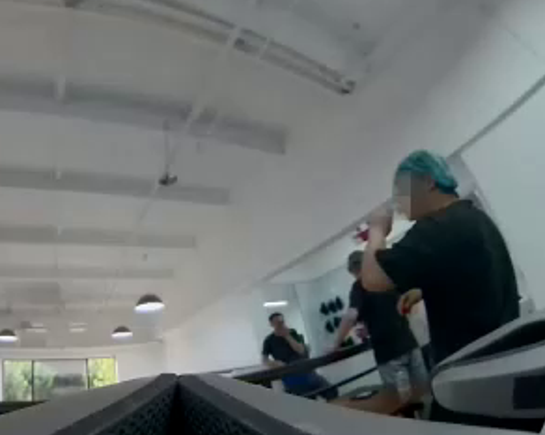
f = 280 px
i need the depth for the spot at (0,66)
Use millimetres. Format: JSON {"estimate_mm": 1568}
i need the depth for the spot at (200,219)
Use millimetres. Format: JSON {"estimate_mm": 4831}
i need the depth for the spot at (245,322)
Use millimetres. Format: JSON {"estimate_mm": 4797}
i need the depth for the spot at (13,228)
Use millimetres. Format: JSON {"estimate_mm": 3177}
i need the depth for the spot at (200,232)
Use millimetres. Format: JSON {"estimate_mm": 5227}
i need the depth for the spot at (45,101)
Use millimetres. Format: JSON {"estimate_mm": 2048}
